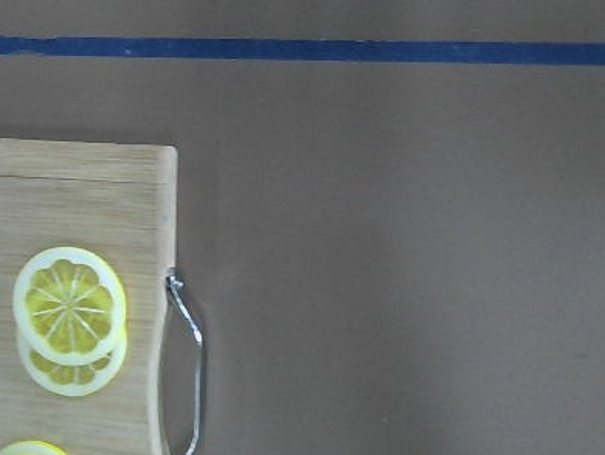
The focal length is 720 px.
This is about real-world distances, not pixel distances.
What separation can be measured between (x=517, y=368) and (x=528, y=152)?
0.102m

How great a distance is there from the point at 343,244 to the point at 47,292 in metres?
0.148

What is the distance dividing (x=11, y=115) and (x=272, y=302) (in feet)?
0.553

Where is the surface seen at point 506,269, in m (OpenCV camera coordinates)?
(0.096, 0.019, 0.345)

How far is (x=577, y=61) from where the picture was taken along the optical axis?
327 mm

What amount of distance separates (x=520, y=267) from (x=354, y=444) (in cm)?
11.9

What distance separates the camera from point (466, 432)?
1.175 feet

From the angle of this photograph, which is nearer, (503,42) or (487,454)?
(503,42)

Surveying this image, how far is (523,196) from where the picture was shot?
13.35 inches

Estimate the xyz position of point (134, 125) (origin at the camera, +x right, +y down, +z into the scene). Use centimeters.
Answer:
(-8.6, -5.2, 36.1)

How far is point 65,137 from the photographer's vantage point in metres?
0.367

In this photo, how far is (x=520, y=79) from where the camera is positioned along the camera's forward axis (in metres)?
0.332

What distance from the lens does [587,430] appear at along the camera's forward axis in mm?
350

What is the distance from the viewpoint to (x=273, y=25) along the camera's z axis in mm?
344

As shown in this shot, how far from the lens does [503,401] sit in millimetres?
353

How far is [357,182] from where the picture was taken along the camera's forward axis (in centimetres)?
34.9

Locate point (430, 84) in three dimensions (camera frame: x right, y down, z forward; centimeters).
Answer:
(6.0, -6.8, 33.8)

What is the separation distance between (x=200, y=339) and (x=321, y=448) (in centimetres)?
8.1

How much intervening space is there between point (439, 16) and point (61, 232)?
213 mm

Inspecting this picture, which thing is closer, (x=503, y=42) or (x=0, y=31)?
(x=503, y=42)

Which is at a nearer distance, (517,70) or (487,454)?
(517,70)
